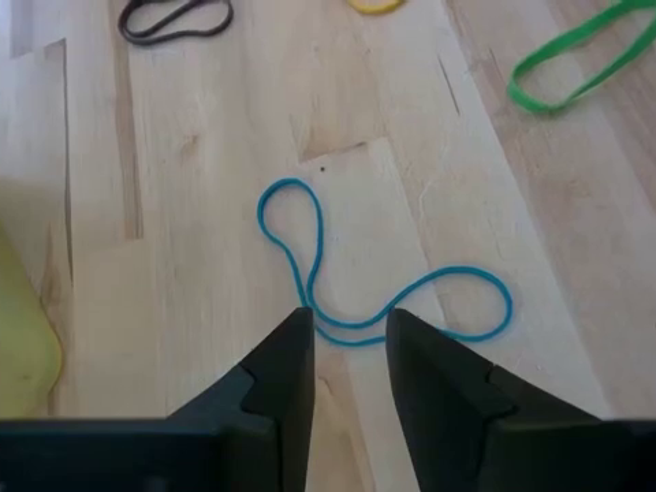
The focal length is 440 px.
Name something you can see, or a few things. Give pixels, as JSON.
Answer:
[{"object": "blue band", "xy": [351, 324]}]

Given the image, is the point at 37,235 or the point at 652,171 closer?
the point at 652,171

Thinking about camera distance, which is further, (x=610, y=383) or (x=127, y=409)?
(x=127, y=409)

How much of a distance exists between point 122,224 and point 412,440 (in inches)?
7.66

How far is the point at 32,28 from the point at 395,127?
0.260 meters

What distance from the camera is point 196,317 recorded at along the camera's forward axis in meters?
0.205

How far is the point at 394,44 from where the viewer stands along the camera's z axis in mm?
226

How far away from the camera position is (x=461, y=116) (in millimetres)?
207

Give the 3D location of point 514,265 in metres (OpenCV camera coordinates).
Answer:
(0.076, 0.008, 0.183)

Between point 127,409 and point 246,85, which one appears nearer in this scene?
point 127,409

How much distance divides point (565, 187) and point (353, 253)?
0.093 m

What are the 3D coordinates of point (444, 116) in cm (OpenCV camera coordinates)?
(5.4, -6.0, 20.9)

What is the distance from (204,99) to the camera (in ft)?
0.791

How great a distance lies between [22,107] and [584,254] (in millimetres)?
321

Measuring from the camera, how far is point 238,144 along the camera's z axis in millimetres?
228

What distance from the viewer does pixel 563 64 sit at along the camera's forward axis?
20.4 centimetres

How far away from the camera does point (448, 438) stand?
7.0 cm

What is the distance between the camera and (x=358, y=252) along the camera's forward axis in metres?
0.198
